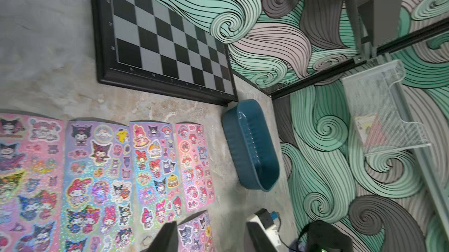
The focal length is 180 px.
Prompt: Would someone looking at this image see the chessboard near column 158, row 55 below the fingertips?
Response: no

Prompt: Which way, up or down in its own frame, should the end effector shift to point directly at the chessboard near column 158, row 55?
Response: up

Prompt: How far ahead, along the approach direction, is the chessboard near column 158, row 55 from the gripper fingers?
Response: 297 mm

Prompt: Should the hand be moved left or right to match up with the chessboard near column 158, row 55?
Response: left

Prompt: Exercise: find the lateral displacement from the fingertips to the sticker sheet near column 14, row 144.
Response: 222 mm left

